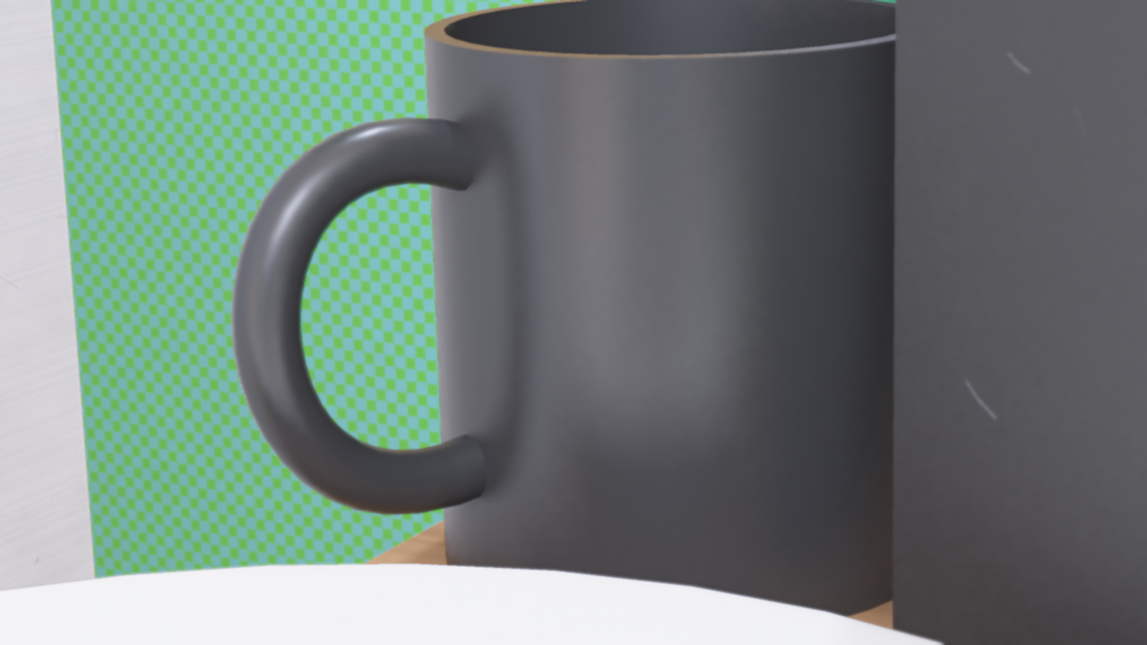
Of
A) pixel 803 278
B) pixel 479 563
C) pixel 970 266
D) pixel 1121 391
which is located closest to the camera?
pixel 1121 391

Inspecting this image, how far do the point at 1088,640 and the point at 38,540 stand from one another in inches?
22.98

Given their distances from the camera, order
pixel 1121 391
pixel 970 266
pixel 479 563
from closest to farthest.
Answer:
1. pixel 1121 391
2. pixel 970 266
3. pixel 479 563

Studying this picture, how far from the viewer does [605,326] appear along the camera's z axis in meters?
0.35

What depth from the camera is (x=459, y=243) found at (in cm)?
36.7

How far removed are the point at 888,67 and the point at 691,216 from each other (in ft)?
0.12

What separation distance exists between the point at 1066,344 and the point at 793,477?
0.07 metres

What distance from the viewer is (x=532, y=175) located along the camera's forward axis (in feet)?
1.16

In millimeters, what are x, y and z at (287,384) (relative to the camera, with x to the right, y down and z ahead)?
(-41, 9, 352)

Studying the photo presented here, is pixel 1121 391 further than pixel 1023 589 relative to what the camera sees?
No

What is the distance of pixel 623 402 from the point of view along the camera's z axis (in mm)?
354

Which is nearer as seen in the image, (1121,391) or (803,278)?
(1121,391)

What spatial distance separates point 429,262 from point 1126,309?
1321 mm

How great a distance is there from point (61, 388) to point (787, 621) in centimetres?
56.5

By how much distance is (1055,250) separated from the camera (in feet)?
0.98

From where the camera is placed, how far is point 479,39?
1.305ft

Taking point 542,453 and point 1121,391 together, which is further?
point 542,453

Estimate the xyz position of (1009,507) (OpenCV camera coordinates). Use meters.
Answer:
(0.055, 0.023, 0.312)

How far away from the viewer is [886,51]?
0.35 m

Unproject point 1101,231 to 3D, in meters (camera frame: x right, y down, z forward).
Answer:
(0.062, -0.011, 0.290)

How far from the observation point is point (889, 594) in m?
0.37

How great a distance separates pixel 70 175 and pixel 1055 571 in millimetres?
1489

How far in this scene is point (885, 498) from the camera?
0.37 meters
